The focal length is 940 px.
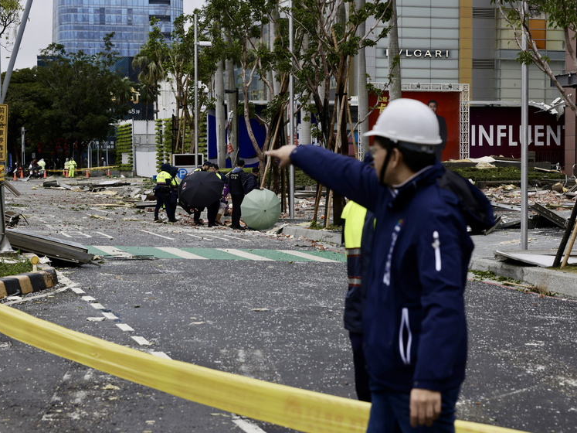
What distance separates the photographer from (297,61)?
27.6 meters

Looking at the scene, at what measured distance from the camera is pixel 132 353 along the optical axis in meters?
5.54

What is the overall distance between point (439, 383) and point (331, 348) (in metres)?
5.34

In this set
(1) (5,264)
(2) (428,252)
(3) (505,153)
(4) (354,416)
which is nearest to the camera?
(2) (428,252)

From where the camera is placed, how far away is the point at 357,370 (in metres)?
5.16

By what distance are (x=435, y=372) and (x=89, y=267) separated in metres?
12.6

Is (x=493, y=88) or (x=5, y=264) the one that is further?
(x=493, y=88)

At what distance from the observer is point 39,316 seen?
33.4 feet

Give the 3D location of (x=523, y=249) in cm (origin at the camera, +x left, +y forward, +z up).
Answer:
(-385, 1549, -54)

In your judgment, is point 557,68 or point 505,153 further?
point 557,68

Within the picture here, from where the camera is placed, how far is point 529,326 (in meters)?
9.75

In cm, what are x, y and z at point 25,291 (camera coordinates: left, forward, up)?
(338, 1201, -97)

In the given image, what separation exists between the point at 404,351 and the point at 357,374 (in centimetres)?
197

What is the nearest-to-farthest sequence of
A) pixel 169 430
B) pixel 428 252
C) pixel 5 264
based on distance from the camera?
1. pixel 428 252
2. pixel 169 430
3. pixel 5 264

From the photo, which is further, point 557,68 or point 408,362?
point 557,68

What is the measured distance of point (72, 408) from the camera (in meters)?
6.19

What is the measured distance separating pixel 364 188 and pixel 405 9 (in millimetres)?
65554

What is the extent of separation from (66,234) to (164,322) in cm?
1323

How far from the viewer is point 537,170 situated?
4463 cm

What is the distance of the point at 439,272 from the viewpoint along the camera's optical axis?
312cm

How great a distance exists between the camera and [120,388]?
6723mm

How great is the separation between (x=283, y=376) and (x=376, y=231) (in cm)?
396

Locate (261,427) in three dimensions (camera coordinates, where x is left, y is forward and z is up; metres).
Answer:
(0.16, 5.73, -1.29)
